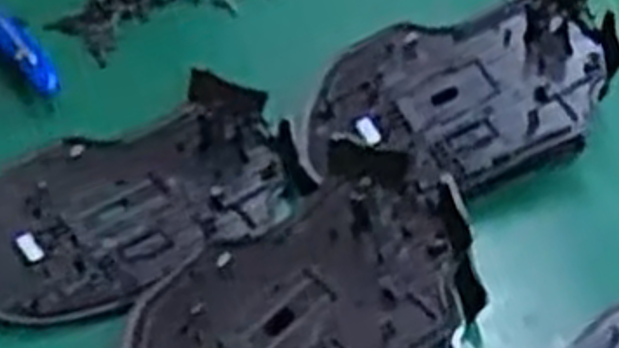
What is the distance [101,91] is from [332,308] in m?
0.14

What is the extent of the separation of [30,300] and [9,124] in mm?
79

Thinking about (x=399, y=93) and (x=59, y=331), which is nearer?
(x=59, y=331)

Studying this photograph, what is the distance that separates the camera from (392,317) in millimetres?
380

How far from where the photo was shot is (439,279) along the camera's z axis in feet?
1.26

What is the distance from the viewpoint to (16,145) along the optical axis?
18.04 inches

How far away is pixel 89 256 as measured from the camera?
423 mm

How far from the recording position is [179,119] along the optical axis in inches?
17.97

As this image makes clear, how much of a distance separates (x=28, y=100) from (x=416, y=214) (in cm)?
15.6

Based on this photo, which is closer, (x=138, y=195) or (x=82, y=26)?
(x=138, y=195)

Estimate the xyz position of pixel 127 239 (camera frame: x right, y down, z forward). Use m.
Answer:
(-0.059, 0.021, 0.427)

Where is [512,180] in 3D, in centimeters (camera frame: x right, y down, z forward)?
(6.9, 0.2, 43.4)

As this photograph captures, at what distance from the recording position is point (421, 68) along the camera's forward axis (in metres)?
0.46

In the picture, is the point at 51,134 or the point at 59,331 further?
the point at 51,134

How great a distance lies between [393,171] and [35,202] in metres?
0.12

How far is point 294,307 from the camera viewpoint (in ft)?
1.27

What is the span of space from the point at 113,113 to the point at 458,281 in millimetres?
148

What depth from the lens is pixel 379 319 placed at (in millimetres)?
381

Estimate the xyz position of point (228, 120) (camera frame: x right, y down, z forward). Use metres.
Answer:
(-0.028, -0.018, 0.452)

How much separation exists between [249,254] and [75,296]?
58 millimetres

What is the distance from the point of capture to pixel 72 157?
0.45 m
